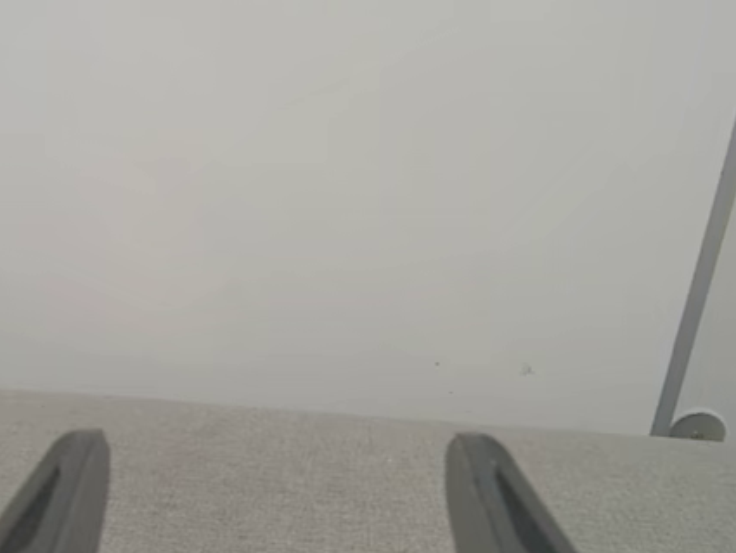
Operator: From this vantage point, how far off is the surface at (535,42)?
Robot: It's roughly 54.4 cm from the lens.
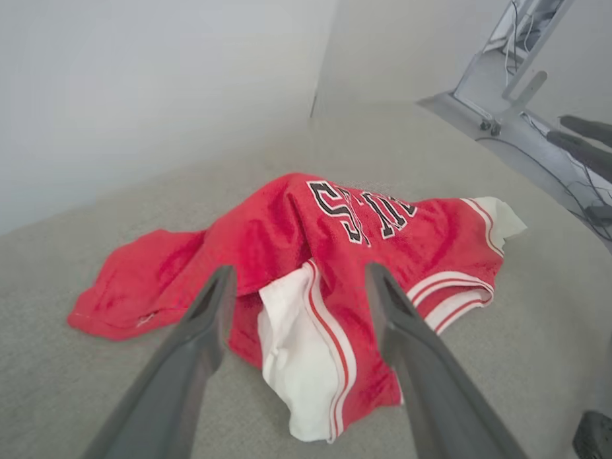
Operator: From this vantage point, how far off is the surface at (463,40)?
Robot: It's roughly 99.9 cm from the lens.
